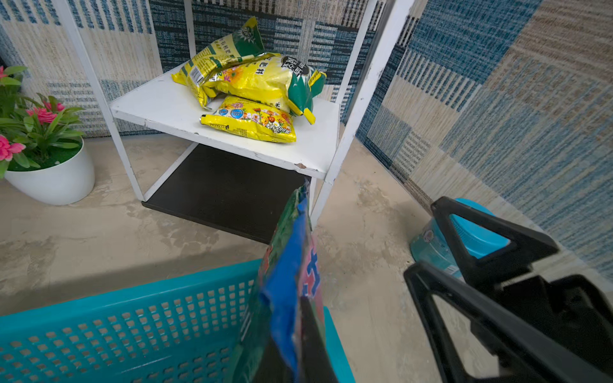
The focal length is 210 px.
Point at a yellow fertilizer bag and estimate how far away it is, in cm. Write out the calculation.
Location: (243, 117)
Edges: (217, 110), (294, 131)
Apparent size = sqrt((294 - 217)**2 + (131 - 110)**2) = 80 px
True size ~ 9.1 cm
Depth = focal length * true size / apparent size = 210 * 9.1 / 80 = 23.9 cm
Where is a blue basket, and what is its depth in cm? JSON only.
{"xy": [158, 331], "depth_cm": 22.0}
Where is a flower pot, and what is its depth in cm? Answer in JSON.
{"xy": [60, 184], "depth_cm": 31.7}
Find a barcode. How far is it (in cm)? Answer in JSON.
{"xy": [196, 76], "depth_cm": 27.2}
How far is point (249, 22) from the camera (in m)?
0.327
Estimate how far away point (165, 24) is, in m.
0.414
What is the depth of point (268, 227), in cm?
38.5
